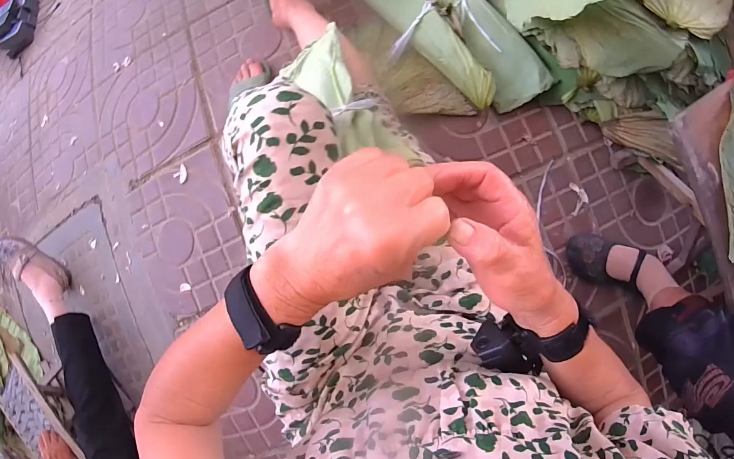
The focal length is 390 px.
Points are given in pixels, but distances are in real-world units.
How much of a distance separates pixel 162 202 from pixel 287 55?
39.9 cm

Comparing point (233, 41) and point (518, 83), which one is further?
point (233, 41)

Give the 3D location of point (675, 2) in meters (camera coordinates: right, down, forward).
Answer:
(0.514, -0.393, 0.414)

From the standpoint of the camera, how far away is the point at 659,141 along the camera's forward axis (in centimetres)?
57.9

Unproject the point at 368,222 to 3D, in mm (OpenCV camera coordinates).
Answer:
(1, -4, 213)

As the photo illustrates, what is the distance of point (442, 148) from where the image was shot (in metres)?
0.693

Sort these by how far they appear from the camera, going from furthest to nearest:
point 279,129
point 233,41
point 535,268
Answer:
point 233,41 → point 279,129 → point 535,268

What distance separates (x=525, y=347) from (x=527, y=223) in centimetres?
12.4

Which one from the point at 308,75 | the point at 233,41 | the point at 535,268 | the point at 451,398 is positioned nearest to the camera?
the point at 535,268

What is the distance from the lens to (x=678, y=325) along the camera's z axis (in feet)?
1.182

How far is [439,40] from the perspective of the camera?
2.086 ft

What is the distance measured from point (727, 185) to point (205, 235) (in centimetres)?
87.2

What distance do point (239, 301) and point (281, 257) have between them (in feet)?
0.136

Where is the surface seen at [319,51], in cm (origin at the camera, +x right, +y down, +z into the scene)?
(-7.7, -26.9, 54.2)

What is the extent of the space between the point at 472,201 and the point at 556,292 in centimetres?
8.9

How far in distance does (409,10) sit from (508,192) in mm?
573

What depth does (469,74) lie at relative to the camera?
0.625 metres

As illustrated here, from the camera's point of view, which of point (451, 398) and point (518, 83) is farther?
point (518, 83)

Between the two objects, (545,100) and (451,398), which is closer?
(451,398)

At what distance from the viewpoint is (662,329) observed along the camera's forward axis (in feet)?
1.251

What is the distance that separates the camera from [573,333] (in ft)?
0.876

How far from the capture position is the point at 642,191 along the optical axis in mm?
660

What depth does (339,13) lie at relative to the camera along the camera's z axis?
71.6 centimetres
